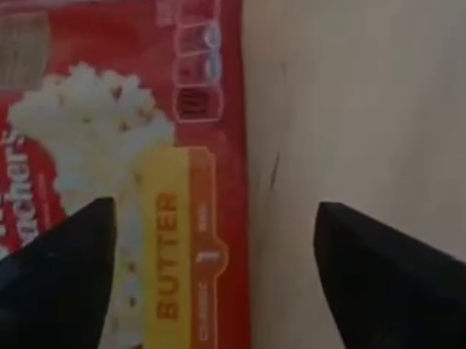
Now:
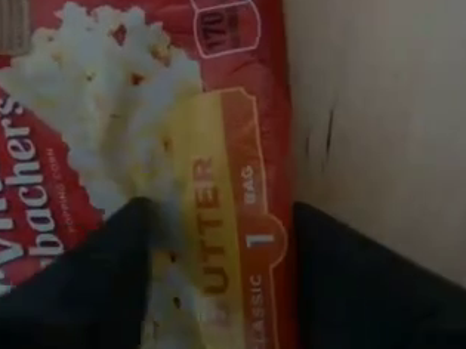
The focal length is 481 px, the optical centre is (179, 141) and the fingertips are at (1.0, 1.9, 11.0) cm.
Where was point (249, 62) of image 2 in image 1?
[212, 129]
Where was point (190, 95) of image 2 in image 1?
[164, 147]
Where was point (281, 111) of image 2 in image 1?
[240, 165]
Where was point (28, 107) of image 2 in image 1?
[30, 138]
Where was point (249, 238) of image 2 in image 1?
[199, 254]
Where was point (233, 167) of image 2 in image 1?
[191, 204]
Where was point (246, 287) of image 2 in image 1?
[194, 290]
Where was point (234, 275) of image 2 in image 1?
[184, 282]
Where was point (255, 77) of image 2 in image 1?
[216, 140]
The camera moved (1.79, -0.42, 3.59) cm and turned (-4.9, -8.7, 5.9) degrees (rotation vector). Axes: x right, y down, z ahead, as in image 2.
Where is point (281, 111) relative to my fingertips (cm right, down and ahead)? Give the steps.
Match in image 1: (240, 165)
Lens distortion: small
Without the rotation = (240, 165) rotated by (4.9, 8.7, -5.9) degrees = (316, 113)
Disparity in x = 316 - 281 = 35 px
Pixels from centre = 316 - 179 = 137 px
Depth = (focal length * move right - pixels from centre * move ahead) / disparity = (481 * 1.79 - 137 * 3.59) / 35 = (860.99 - 491.83) / 35 = 369.16 / 35 = 10.5 cm
Right of the camera = (x - centre x) * depth / focal length = (281 - 179) * 10.5 / 481 = 2.2 cm
Down from the camera = (y - centre y) * depth / focal length = (111 - 141) * 10.5 / 481 = -0.7 cm
From the fingertips = (right, down, depth) - fingertips = (2.2, -0.7, 10.5) - (1.0, 1.9, 11.0) = (1.2, -2.6, -0.5) cm
Between the fingers? no
